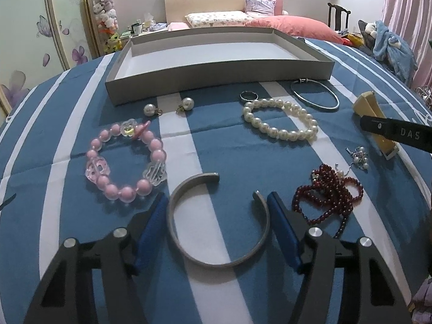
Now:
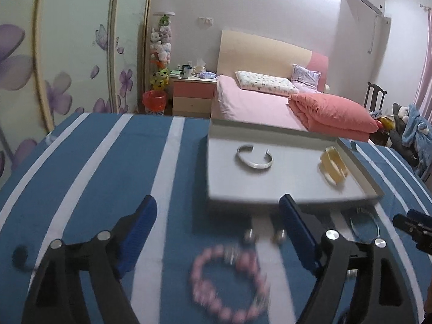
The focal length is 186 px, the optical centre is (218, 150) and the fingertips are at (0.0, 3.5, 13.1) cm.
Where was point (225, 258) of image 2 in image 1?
[122, 134]
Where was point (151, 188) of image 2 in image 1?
[74, 107]
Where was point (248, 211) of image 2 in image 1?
[155, 93]
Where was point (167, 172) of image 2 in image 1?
[89, 91]
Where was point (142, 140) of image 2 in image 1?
[75, 80]
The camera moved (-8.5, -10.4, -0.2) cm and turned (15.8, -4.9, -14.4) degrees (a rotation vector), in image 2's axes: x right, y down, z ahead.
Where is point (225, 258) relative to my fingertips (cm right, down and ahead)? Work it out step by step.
Match in image 1: (122, 134)
Lens distortion: too large to triangulate
Depth by eye ≈ 17.3 cm
Right of the camera ≈ 0.7 cm
Down from the camera ≈ 11.4 cm
Offset = (right, down, depth) - fingertips = (0.7, 11.4, 17.3) - (0.0, 3.5, 13.1) = (0.7, 7.9, 4.2) cm
Would closing now pinch that exact spot? no
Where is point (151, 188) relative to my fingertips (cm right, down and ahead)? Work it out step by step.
Match in image 1: (74, 107)
Lens distortion: too large to triangulate
Depth by eye ≈ 24.4 cm
Right of the camera ≈ -9.3 cm
Down from the camera ≈ 5.3 cm
Offset = (right, down, depth) - fingertips = (-9.3, 5.3, 24.4) - (0.0, 3.5, 13.1) = (-9.3, 1.8, 11.3) cm
Would closing now pinch that exact spot? no
